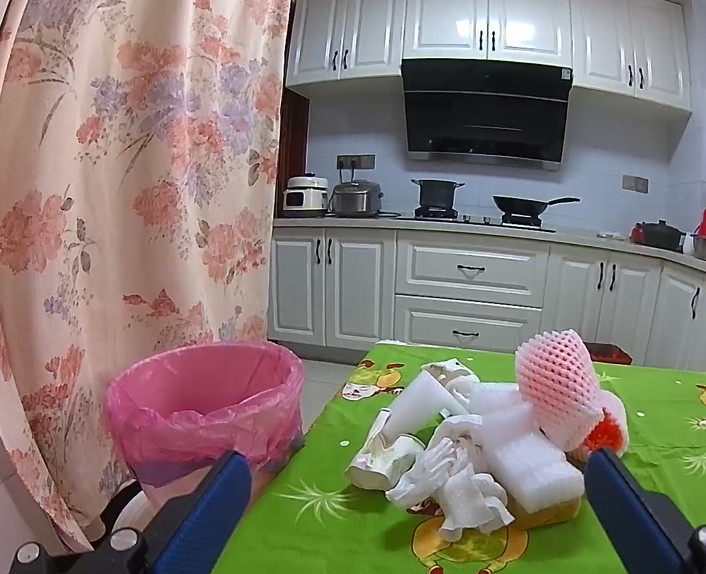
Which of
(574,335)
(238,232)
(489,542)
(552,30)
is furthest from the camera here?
(552,30)

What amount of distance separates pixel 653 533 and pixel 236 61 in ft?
2.92

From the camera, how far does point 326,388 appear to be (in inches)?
77.01

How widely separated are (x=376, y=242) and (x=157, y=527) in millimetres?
1979

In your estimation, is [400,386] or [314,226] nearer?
[400,386]

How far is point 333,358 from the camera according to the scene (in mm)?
2246

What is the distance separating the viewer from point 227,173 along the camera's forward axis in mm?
750

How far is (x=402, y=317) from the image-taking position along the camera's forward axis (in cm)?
204.6

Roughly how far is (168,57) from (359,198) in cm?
176.1

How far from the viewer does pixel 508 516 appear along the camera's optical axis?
267 millimetres

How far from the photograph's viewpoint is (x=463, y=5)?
72.04 inches

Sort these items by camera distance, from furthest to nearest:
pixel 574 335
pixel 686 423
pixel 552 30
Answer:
pixel 552 30 > pixel 686 423 > pixel 574 335

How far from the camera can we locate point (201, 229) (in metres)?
0.69

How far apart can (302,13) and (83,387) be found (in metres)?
2.53

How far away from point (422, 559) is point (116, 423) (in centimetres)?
31.1

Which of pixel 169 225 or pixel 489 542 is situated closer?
pixel 489 542

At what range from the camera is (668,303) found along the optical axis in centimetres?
142.9

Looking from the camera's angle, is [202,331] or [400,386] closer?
[400,386]

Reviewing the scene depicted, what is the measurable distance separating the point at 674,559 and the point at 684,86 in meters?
2.55

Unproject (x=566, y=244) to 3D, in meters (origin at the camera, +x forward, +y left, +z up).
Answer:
(1.700, -0.986, 0.223)

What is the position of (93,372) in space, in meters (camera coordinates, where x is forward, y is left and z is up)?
(0.485, 0.380, -0.105)

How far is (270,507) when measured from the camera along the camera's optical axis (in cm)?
33.4

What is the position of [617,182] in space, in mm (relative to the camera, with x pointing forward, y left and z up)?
(2000, -1548, 694)
